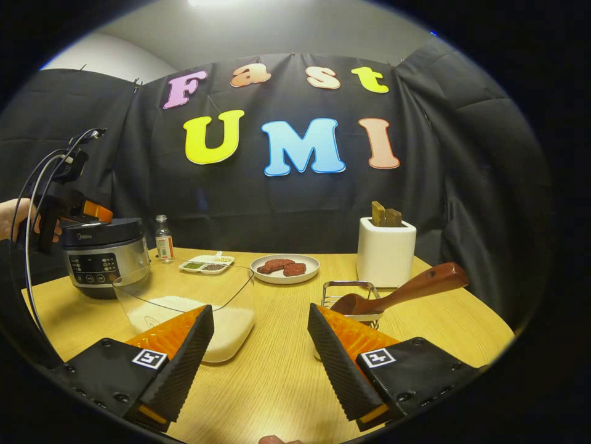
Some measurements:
Q1. The small bottle seen at (x=164, y=240) or the white box holder seen at (x=385, y=252): which one is nearer the camera?
A1. The white box holder.

Q2. depth of point (x=230, y=156)
Round it.
A2. Around 31 inches.

Q3. What's the z-distance of the wooden spoon seen at (x=401, y=291) from the camera? Round it.
A3. Around 7 inches.

Q4. Compute the depth of the rice cooker seen at (x=104, y=256) in camera coordinates. Round it.
A4. Around 11 inches.

Q5. Distance from camera: which is greater, point (x=264, y=266) or point (x=133, y=163)?
A5. Point (x=133, y=163).

